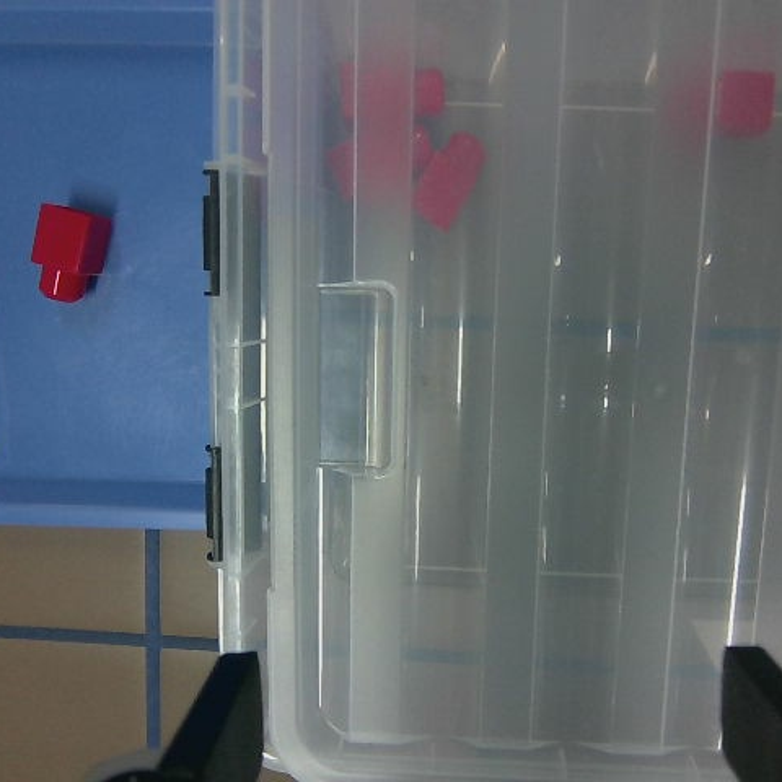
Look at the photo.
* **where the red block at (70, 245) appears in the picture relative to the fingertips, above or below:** above
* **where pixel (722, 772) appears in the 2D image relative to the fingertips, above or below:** below
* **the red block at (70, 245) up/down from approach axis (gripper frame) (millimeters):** 114 up
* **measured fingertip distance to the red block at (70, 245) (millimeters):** 407
